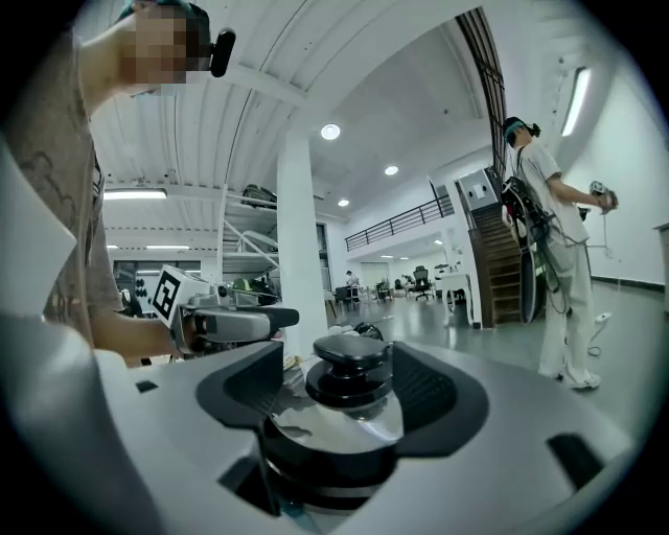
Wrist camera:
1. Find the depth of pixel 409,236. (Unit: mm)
6093 mm
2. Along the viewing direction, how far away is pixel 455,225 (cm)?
476.7 cm
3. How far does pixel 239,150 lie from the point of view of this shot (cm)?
156.5 cm
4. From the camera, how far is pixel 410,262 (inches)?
280.0 in
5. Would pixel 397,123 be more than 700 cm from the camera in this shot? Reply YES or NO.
NO
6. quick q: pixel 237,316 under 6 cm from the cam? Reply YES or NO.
NO
